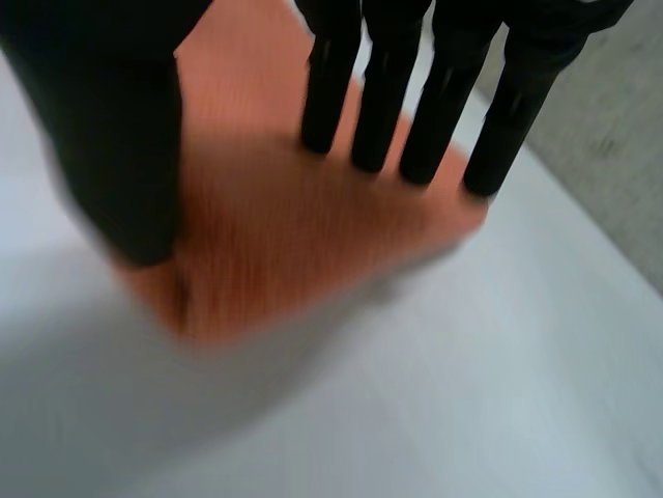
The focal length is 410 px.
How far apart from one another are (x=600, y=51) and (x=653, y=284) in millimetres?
316

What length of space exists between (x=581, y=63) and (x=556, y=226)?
0.271 meters

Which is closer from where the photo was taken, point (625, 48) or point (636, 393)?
point (636, 393)

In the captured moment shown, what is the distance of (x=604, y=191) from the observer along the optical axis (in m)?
0.555

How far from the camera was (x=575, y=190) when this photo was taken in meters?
0.578

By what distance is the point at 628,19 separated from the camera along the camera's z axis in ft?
1.663

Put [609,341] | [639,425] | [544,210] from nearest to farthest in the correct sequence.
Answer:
1. [639,425]
2. [609,341]
3. [544,210]

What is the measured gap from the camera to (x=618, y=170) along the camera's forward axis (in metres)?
0.540

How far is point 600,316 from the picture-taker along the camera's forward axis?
348mm

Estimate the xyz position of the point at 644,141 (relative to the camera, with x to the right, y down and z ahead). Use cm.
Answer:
(40.5, -13.3, 51.7)

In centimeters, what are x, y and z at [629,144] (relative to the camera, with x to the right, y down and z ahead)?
(39.4, -13.2, 52.8)

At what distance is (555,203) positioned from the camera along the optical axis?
1.619 feet

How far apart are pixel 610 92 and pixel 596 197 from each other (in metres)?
0.138

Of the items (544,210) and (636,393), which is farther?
(544,210)

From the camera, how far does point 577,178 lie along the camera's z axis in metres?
0.573

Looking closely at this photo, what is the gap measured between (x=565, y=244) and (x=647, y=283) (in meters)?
0.232

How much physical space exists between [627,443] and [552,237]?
20.0 cm

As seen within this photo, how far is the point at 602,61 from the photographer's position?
0.531 meters

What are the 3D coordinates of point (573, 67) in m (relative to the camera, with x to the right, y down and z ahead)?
(0.335, -0.242, 0.552)

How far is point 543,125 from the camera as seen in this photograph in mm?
589

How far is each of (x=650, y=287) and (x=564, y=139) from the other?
229 mm

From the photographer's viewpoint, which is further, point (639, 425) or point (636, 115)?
point (636, 115)

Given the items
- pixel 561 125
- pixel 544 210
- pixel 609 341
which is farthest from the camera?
pixel 561 125
